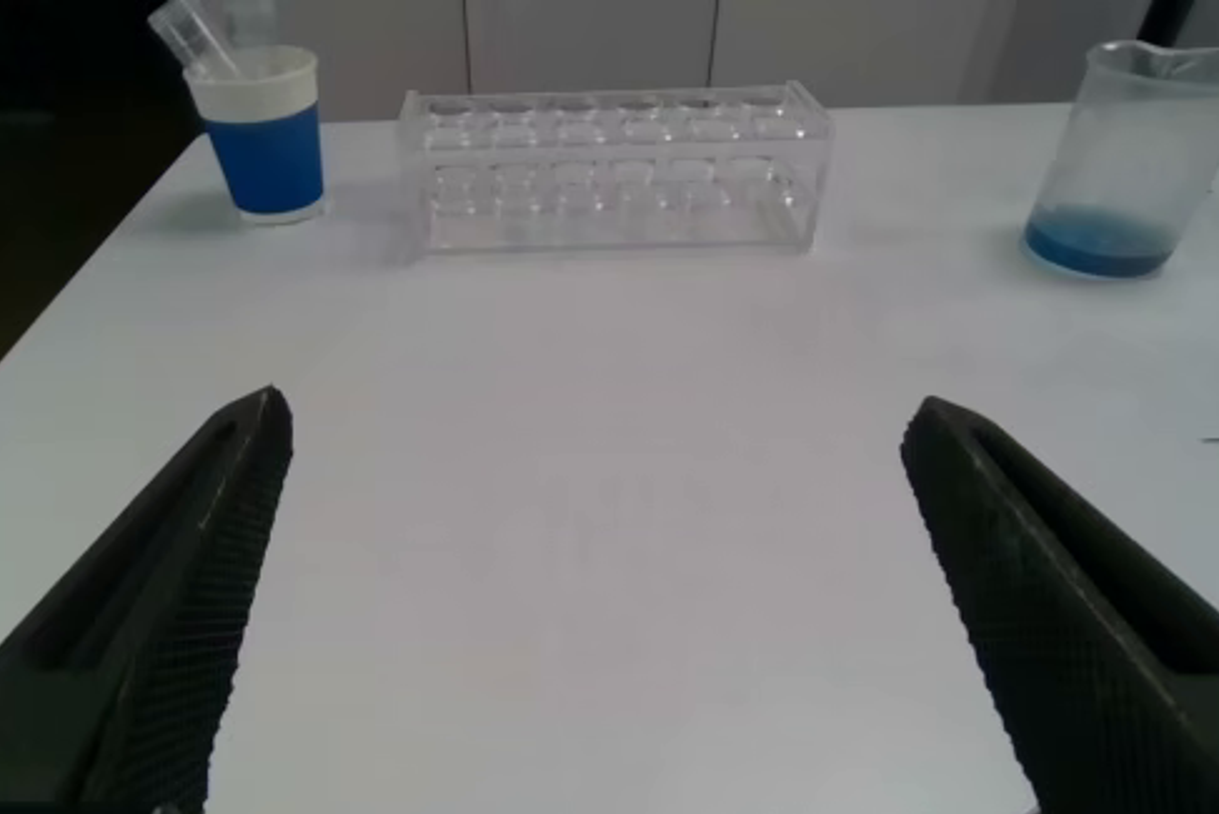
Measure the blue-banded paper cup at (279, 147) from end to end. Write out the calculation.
True size ≈ 10.4 cm
Edge pixels: (245, 53), (305, 218)
Apparent size = sqrt((305 - 245)^2 + (218 - 53)^2) = 176 px
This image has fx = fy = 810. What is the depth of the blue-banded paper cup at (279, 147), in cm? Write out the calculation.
Distance = focal length * true size / apparent size = 810 * 10.4 / 176 = 47.9 cm
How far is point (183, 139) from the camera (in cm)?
277.5
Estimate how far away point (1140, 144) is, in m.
0.394
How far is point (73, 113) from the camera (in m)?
3.002
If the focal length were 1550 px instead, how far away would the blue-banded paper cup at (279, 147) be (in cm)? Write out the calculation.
Distance = focal length * true size / apparent size = 1550 * 10.4 / 176 = 91.6 cm
